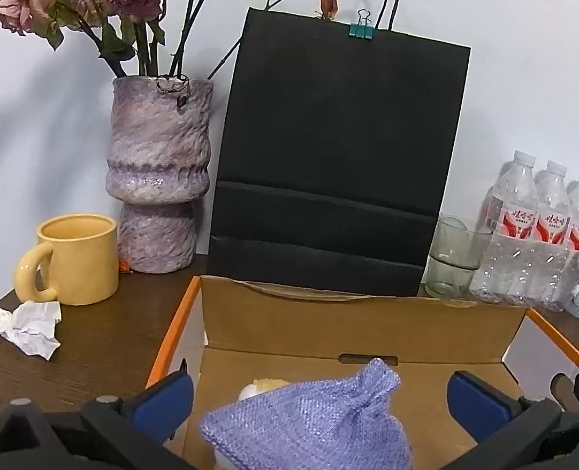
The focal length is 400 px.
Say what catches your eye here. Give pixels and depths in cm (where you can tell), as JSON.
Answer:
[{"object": "black paper bag", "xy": [340, 159], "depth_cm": 42.9}, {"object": "purple drawstring pouch", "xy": [318, 432]}, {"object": "yellow mug", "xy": [75, 261], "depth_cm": 37.1}, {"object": "open cardboard box", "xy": [356, 330], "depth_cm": 34.9}]

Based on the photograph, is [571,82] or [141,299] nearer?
[141,299]

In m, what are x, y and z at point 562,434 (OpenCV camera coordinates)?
(0.065, 0.046, 0.070)

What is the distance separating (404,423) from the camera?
28.3 centimetres

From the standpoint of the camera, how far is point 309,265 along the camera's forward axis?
460 millimetres

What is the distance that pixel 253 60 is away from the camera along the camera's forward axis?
0.405 m

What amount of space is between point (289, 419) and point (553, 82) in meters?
0.592

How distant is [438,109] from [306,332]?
0.898 feet

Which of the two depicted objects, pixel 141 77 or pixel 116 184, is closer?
pixel 141 77

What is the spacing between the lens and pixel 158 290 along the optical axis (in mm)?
447

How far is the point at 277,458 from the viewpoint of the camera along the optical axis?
13.9cm

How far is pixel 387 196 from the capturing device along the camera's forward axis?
17.06 inches

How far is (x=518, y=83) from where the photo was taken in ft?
1.587

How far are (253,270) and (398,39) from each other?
311 mm

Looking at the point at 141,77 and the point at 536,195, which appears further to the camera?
the point at 536,195

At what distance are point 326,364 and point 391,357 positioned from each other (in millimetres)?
64

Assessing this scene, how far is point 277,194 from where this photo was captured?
1.448 feet

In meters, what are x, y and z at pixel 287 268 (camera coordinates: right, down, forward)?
(-0.002, 0.039, 0.462)
